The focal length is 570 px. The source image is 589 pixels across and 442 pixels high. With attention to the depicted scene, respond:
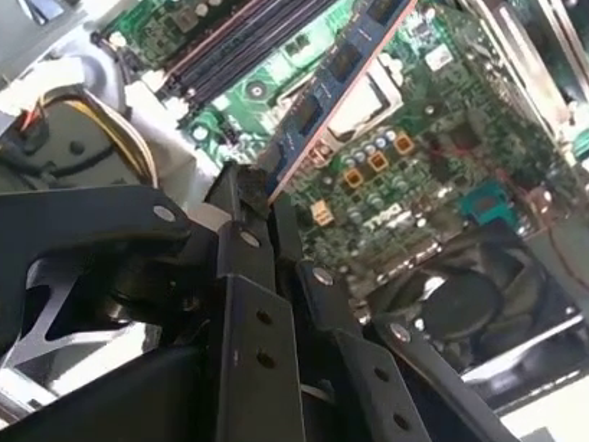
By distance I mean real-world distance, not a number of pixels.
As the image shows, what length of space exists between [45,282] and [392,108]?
0.957 feet

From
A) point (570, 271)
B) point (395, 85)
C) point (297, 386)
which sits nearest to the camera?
point (297, 386)

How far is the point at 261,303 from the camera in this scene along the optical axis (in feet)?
0.309

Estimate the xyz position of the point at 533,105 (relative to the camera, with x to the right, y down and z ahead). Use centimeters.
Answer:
(11.4, -5.5, 28.8)

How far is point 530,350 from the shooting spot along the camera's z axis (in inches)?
10.76

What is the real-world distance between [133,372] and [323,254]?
0.331 meters

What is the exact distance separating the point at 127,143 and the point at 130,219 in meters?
0.259

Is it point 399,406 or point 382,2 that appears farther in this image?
point 382,2

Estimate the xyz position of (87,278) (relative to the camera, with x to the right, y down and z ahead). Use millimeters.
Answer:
(-37, 10, 99)

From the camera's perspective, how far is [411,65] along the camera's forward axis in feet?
1.132

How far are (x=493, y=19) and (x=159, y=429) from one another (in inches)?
9.98

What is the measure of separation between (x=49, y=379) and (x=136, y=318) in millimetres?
180

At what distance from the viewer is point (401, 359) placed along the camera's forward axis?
0.358 ft

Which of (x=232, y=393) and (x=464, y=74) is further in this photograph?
(x=464, y=74)

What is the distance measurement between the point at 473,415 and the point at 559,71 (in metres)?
0.306

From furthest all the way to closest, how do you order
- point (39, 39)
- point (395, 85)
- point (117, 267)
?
point (395, 85) > point (39, 39) > point (117, 267)

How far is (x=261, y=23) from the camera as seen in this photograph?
0.316m

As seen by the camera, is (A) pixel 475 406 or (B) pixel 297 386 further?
(A) pixel 475 406

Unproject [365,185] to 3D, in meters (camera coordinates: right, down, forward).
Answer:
(0.045, -0.023, 0.381)

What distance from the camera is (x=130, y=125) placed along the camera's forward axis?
0.344 meters

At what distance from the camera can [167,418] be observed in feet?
0.233

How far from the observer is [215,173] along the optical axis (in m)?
0.373

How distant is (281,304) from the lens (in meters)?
0.098
